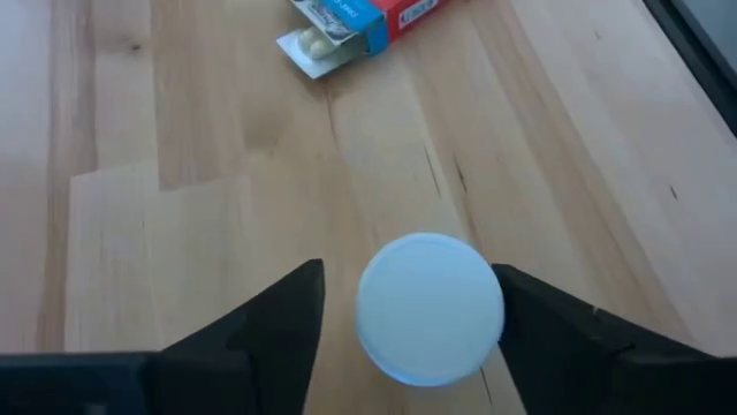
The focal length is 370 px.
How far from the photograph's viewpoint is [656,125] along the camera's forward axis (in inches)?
8.29

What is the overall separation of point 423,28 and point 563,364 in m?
0.224

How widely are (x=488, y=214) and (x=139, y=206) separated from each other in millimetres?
184

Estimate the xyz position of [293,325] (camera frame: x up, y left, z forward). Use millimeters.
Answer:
(-23, 16, 76)

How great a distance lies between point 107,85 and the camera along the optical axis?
8.92 inches

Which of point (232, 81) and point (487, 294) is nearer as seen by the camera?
point (487, 294)

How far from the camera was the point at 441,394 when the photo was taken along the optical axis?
0.525 feet

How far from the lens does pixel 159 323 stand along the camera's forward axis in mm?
175

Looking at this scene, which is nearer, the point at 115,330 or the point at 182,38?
the point at 115,330

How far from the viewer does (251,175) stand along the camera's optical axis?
203 mm

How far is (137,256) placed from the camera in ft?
0.616

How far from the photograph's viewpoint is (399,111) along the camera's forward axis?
0.217m

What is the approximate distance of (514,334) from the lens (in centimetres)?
9.0

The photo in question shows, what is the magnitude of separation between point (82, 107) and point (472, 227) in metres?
0.238

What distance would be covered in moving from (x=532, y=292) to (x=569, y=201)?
13.3cm

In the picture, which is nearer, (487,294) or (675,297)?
(487,294)

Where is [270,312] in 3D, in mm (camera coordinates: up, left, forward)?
(-20, 20, 72)
